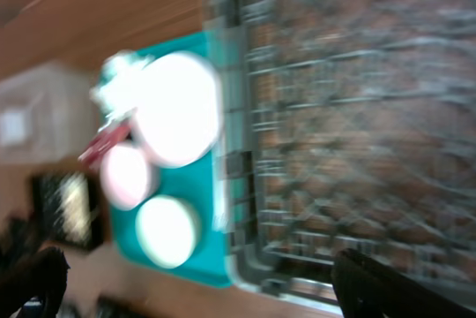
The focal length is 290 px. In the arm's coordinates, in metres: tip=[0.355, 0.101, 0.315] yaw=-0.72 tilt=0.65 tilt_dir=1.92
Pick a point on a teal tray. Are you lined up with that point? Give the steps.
Teal tray: at (187, 181)
Going straight down, the gripper lands at: (341, 160)
Gap right in the picture ≈ -0.242 m
Gap up in the picture ≈ -0.058 m
Picture right, in the arm's axes = (cos(yaw), sin(yaw)) = (cos(-0.72), sin(-0.72)) = (0.752, -0.659)
Picture up, in the arm's axes = (-sin(yaw), cos(yaw)) = (0.659, 0.752)
Move = gap right × picture right + gap up × picture up = -0.242 × (0.752, -0.659) + (-0.058) × (0.659, 0.752) = (-0.220, 0.116) m
New position = tip + move = (0.355, 0.101) + (-0.220, 0.116) = (0.135, 0.217) m
Length of the move = √((-0.220)² + 0.116²) = 0.249 m
Lined up (within 0.02 m)? 0.249 ≥ 0.02, so no
